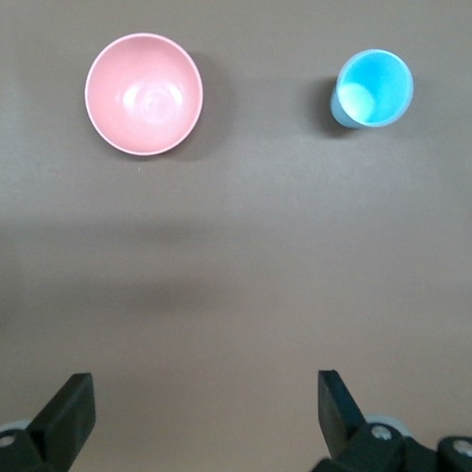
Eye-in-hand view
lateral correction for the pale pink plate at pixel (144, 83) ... left
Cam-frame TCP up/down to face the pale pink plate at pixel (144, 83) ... up
